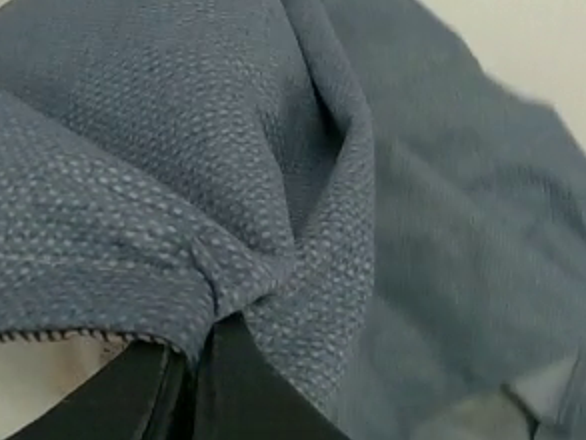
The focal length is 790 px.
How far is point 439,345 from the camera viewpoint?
0.40 meters

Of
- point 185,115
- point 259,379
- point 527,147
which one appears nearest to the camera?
point 259,379

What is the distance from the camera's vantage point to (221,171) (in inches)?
5.70

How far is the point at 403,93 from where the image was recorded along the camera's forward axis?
1.420 feet

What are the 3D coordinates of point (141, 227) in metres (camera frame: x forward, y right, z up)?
(0.121, -0.023, -0.001)

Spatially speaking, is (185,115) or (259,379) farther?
(185,115)

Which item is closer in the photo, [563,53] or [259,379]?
[259,379]

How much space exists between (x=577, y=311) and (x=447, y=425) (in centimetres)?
9.1

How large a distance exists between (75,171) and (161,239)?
1.8 cm

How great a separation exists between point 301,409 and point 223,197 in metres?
0.06

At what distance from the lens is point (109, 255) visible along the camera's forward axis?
0.12 metres

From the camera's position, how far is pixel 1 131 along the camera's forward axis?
131 mm

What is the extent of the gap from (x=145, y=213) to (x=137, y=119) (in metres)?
0.04

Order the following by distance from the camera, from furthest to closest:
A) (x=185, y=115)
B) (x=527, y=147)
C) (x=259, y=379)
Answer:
1. (x=527, y=147)
2. (x=185, y=115)
3. (x=259, y=379)

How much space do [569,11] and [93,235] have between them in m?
0.45

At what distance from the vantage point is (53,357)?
1.312ft

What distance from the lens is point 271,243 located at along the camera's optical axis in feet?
0.47

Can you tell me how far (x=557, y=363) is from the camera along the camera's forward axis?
0.41 m

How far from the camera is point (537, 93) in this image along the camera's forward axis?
485mm

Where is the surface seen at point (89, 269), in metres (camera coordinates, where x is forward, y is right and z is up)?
(0.118, -0.031, -0.007)

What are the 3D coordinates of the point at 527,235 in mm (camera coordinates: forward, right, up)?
(432, 125, -8)

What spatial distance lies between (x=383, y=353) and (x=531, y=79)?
0.20 m
